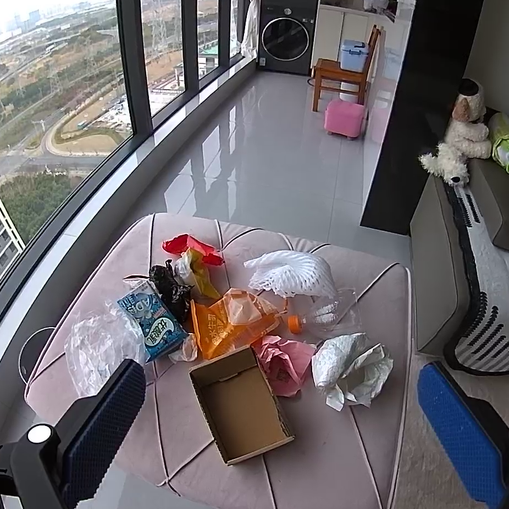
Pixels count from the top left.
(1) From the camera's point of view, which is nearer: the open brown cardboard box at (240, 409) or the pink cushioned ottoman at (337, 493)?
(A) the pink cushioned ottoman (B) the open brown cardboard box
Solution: (A) the pink cushioned ottoman
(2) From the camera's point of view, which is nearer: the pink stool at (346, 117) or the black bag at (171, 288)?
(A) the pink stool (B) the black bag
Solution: (B) the black bag
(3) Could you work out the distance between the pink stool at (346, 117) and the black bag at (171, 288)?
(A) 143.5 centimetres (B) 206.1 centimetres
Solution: (B) 206.1 centimetres
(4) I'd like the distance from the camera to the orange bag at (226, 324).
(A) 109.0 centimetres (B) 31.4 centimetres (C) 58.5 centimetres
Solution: (C) 58.5 centimetres
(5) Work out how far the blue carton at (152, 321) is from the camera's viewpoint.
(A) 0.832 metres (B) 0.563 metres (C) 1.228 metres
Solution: (B) 0.563 metres
